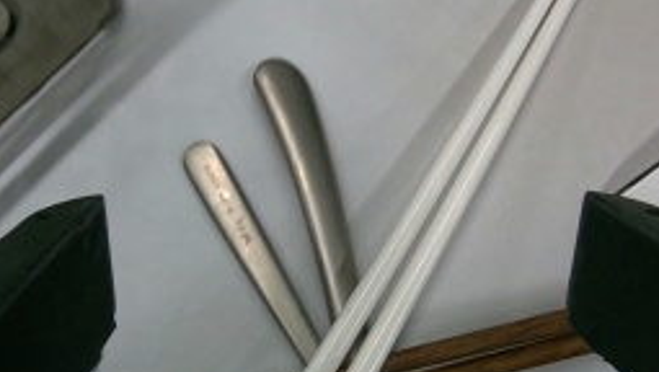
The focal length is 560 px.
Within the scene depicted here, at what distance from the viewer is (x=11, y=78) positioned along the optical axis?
0.559ft

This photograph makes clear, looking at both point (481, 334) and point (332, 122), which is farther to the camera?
point (332, 122)

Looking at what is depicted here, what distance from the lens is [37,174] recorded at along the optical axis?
182mm

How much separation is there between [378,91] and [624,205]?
11.4cm

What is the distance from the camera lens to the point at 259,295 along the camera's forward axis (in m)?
0.176

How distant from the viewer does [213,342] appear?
0.569 feet

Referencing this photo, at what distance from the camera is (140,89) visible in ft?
0.626

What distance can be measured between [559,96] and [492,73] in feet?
0.079

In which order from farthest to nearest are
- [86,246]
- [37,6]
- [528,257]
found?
1. [528,257]
2. [37,6]
3. [86,246]

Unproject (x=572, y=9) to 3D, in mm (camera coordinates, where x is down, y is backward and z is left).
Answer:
(-64, -205, -87)

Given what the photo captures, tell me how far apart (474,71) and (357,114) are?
44 mm

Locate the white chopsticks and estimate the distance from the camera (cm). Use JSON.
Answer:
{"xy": [448, 166], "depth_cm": 19.0}

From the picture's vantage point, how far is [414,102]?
0.194 m

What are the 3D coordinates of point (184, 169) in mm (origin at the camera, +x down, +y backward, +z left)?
(-6, -185, 49)

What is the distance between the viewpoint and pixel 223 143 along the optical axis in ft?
0.617

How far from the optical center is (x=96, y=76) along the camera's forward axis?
0.191 metres

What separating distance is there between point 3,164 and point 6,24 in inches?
2.02
